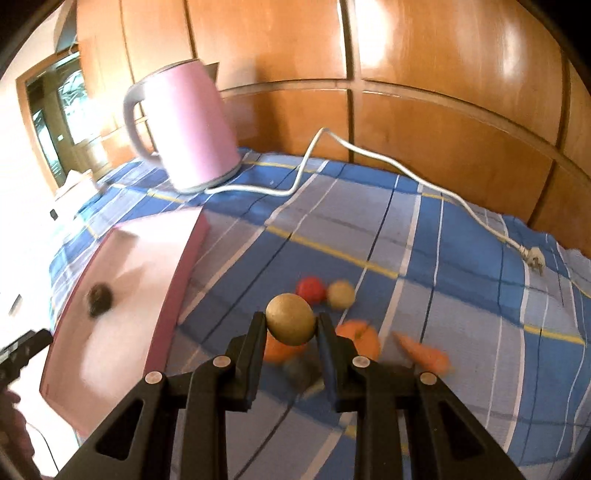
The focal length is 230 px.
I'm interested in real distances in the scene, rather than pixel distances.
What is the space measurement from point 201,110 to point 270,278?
29.2 cm

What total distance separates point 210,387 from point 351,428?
0.426 ft

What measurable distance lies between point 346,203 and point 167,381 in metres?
0.296

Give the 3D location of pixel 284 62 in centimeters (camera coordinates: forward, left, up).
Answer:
(30.9, 1.0, 36.4)

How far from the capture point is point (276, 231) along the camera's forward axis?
27.7 centimetres

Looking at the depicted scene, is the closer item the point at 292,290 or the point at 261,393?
the point at 261,393

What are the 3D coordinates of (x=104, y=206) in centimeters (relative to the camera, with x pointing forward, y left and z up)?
(46.0, 51.1, 14.0)

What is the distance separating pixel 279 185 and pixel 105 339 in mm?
332

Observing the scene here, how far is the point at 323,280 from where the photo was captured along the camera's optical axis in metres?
0.225

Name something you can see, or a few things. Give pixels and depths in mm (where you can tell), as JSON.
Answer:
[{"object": "plug", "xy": [533, 259]}, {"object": "pale round fruit", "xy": [341, 294], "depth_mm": 192}, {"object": "carrot", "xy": [423, 354], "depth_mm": 149}, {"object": "round tan fruit", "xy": [291, 319], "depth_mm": 105}, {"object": "red fruit", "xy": [310, 288], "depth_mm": 197}, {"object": "orange fruit", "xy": [363, 337], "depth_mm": 149}]

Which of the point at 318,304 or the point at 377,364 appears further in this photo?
the point at 318,304

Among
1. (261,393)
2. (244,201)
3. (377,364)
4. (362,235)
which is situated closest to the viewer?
(377,364)

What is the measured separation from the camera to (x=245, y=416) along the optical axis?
141 millimetres

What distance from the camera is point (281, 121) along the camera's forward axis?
0.410m

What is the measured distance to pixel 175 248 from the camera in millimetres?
273

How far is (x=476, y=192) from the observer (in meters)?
0.289

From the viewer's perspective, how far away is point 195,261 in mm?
253

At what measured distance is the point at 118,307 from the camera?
21.5cm
